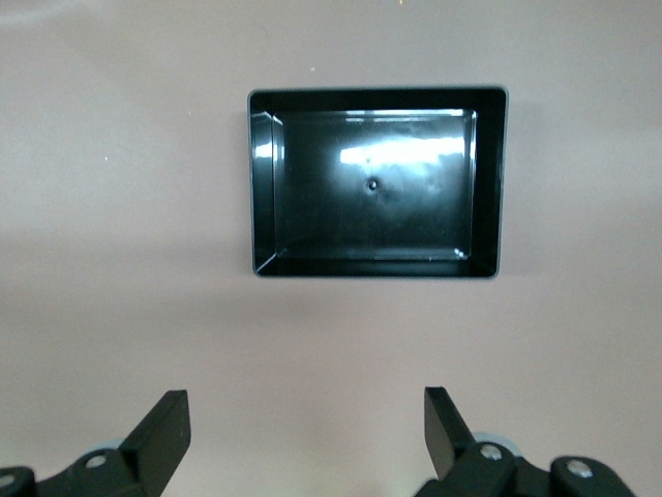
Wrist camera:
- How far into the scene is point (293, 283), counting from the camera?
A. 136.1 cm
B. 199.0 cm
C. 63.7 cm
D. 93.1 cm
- C
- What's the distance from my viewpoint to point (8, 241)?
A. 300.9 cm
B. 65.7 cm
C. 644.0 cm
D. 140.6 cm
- B
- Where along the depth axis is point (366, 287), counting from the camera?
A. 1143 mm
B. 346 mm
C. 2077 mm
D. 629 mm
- D
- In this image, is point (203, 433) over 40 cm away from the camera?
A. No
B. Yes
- B
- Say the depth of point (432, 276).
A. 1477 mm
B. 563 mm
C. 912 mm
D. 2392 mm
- B
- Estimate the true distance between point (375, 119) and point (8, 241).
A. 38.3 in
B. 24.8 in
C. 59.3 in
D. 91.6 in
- B
